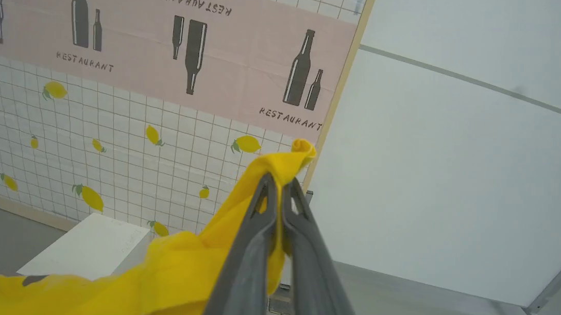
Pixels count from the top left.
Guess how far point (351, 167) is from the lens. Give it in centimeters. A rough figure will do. 92 cm
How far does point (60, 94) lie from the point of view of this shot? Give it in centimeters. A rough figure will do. 71 cm
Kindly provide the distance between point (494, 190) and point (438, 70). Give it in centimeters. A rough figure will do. 49 cm
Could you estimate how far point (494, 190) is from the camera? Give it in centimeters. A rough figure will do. 92 cm
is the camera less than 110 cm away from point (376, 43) Yes
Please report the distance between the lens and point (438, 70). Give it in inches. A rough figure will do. 31 in
